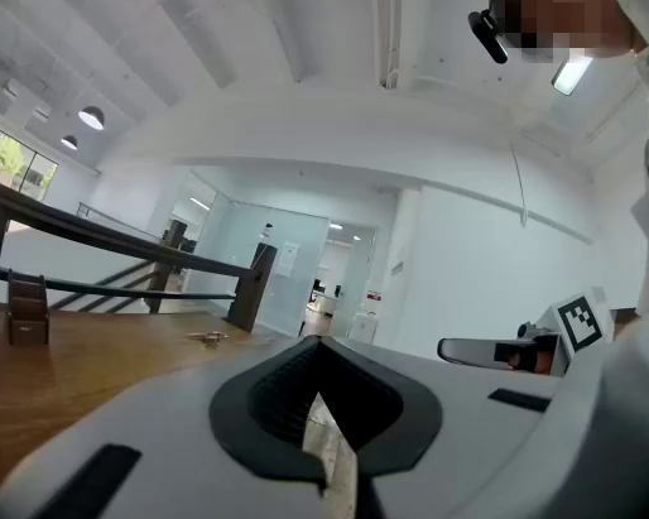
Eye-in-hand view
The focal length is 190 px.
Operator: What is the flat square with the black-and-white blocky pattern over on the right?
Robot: A printed fiducial marker
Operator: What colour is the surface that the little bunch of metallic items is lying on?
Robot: Brown
Operator: What's the length of the vector from the spot at pixel <469, 262> to the spot at pixel <181, 119> (metres)? Number only.
Robot: 4.42
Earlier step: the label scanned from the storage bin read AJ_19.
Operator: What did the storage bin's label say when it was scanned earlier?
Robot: AJ_19
Operator: What's the 3D distance the spot at pixel <371, 293> to the spot located at <210, 337> (metres)? Number only.
Robot: 2.19
Operator: Which of these two is further from the camera: the spot located at <210, 337>, the spot at pixel <469, 262>?
Robot: spot at pixel <469, 262>
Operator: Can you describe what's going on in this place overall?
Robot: This is a wide, fisheye-style view of a bright indoor space with white walls and a high white ceiling. A gripper fills the foreground, with a wooden surface and a dark railing to the left. Glass panels and an open doorway lead to another room in the background.
